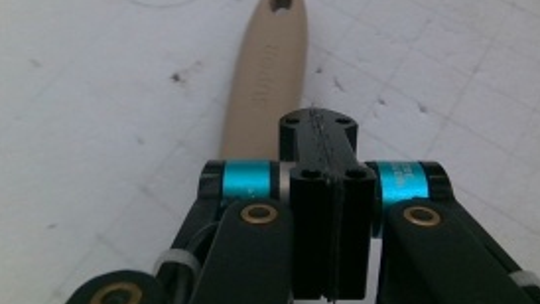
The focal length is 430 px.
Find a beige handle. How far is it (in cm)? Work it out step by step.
Position in the image: (267, 83)
Opposite edges: (235, 67), (303, 80)
Span in the image = √((303 - 235)² + (80 - 67)²) = 69 px
Physical span ≈ 2.1 cm
Distance = focal length × physical span / span in the image = 430 × 2.1 / 69 = 13.1 cm
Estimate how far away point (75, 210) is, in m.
0.140
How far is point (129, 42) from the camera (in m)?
0.167
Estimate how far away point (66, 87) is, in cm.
16.0
